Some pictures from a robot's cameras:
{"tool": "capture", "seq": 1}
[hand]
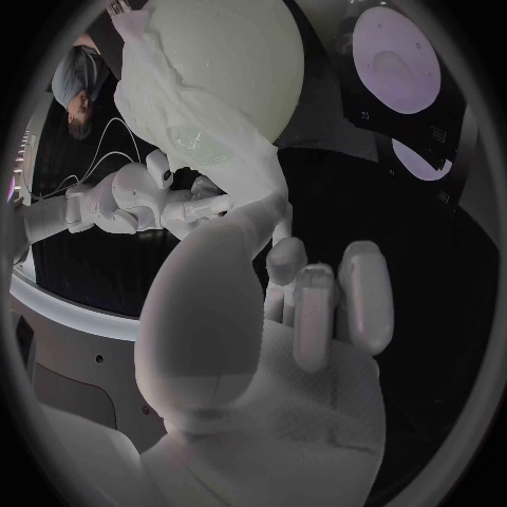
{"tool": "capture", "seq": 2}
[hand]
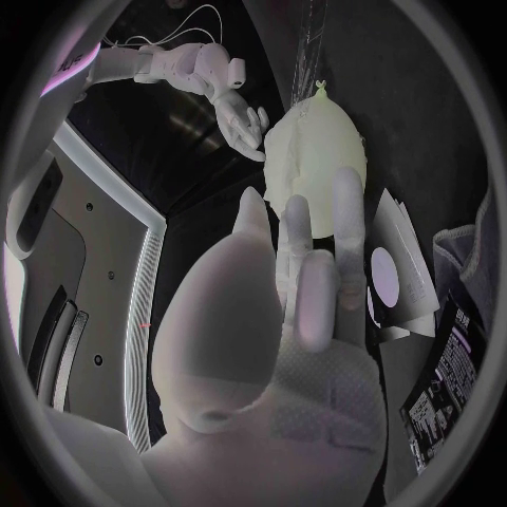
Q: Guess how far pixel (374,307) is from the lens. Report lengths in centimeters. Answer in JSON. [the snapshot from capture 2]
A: {"estimate_cm": 21.8}
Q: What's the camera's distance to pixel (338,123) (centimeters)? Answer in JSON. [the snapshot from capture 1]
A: {"estimate_cm": 16.0}
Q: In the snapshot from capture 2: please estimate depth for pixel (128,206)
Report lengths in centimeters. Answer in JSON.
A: {"estimate_cm": 117.1}
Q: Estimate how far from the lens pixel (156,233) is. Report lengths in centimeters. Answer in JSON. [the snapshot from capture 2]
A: {"estimate_cm": 155.1}
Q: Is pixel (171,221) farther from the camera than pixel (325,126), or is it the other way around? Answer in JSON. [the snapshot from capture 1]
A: {"estimate": "pixel (171,221)"}
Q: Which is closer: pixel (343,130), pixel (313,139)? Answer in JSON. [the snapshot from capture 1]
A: {"estimate": "pixel (343,130)"}
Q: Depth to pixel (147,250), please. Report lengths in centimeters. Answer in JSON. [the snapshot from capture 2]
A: {"estimate_cm": 142.7}
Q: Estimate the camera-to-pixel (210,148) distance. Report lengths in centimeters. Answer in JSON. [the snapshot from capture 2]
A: {"estimate_cm": 116.5}
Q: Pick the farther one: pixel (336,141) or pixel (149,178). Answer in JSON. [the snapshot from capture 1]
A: {"estimate": "pixel (149,178)"}
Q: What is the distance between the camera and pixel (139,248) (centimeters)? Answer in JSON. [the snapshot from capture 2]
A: {"estimate_cm": 133.9}
